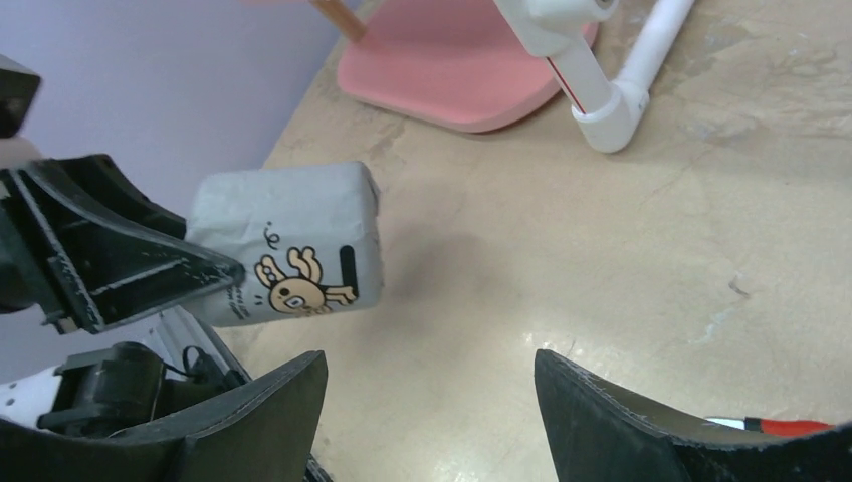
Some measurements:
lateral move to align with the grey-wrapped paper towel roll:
9.0 cm to the left
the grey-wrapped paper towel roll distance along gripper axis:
13.3 cm
